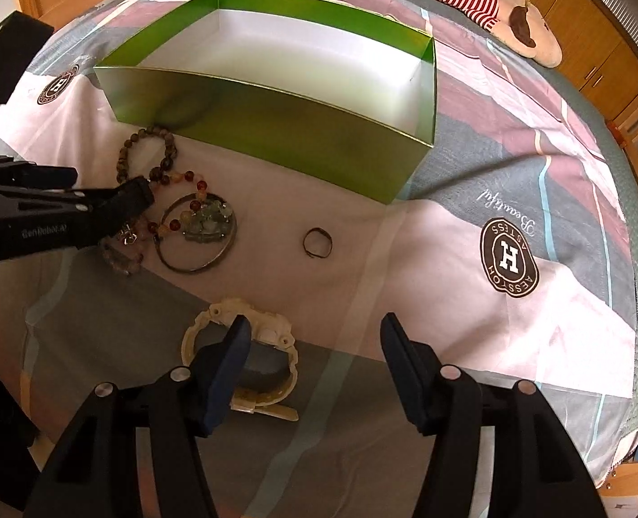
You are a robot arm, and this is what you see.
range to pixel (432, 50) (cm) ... 20.0
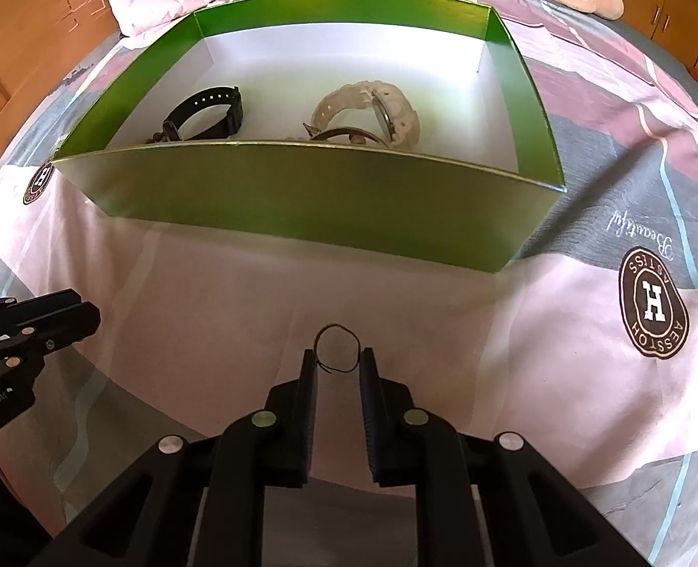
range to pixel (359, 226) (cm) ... 13.8
